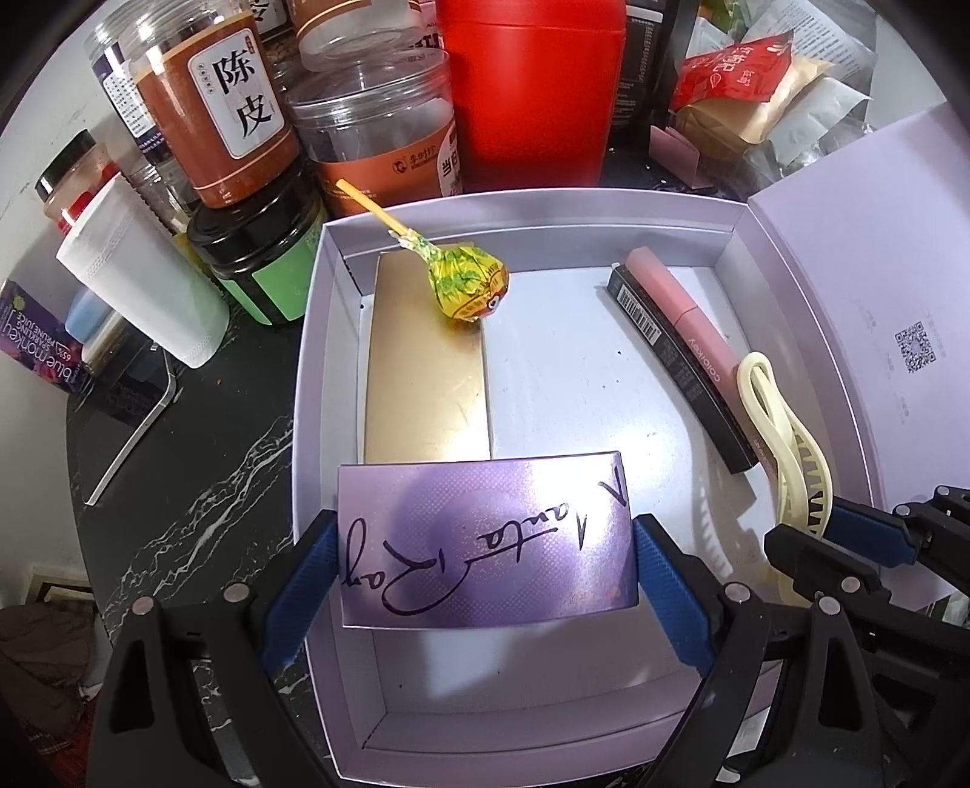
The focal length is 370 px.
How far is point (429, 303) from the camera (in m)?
0.140
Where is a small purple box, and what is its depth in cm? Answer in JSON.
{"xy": [488, 537], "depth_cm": 9.9}
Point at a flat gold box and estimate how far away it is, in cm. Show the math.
Location: (425, 376)
Endpoints: (368, 357), (482, 357)
Size in pixels = 482 - 368 = 114 px
True size ~ 4.3 cm
Depth = focal length * true size / size in pixels = 370 * 4.3 / 114 = 14.0 cm
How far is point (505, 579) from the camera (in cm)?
9.6
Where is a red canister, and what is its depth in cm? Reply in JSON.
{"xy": [534, 91], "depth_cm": 13.1}
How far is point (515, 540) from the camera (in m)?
0.099
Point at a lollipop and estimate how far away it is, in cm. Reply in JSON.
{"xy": [467, 285], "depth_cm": 11.6}
